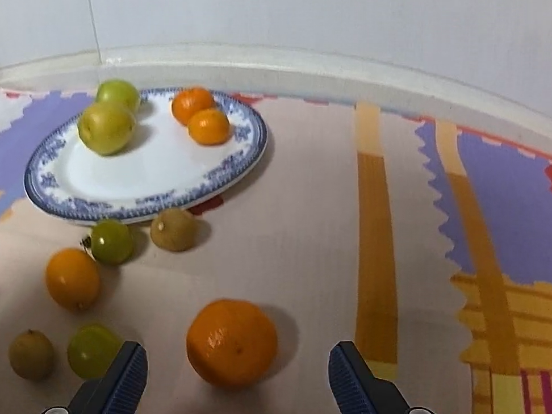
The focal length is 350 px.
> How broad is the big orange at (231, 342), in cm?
About 4 cm across.
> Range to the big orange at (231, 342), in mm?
About 141 mm from the camera.
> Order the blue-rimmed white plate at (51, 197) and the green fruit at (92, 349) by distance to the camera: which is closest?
I'd say the green fruit.
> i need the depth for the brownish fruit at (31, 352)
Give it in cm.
The depth is 15 cm.
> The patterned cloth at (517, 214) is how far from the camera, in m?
Roughly 0.24 m.
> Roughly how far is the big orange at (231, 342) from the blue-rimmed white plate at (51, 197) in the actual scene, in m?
They're about 0.19 m apart.
